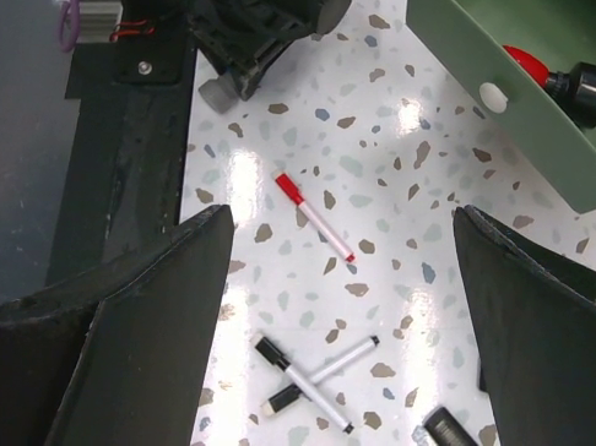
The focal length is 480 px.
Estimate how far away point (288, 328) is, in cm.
42.6
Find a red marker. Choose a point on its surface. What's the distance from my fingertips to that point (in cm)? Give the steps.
Where the fingertips would meet: pixel (341, 217), depth ≈ 14.9 cm
Red marker: pixel (285, 183), depth ≈ 45.5 cm
Forward = object depth − fingertip depth = 45.5 − 14.9 = 30.6 cm
Right of the fingertips ≈ -5.6 cm
Down from the fingertips ≈ 0.4 cm
Total distance = √(forward² + right² + down²) = √(30.6² + (-5.6)² + 0.4²) = 31.1 cm
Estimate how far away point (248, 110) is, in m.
0.49
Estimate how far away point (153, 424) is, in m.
0.09
